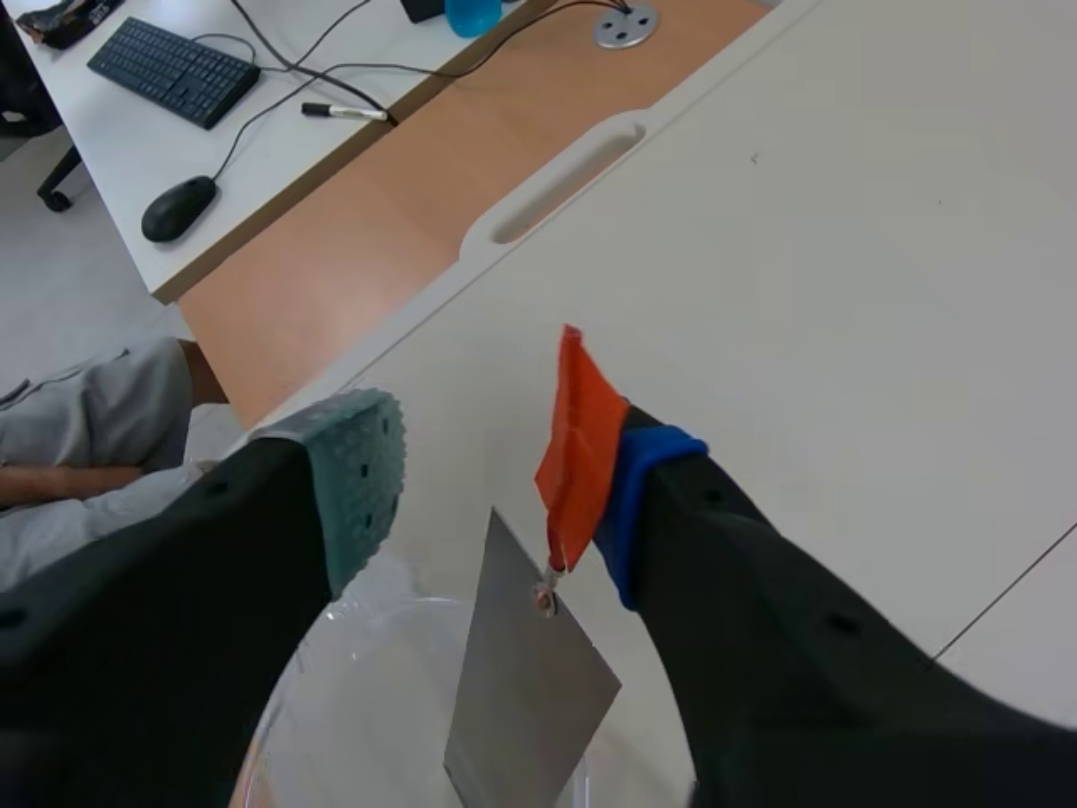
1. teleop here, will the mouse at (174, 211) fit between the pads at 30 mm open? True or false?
False
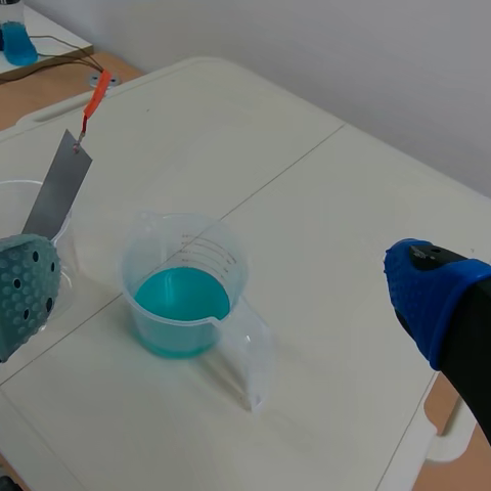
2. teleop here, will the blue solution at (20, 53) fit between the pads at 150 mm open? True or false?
True
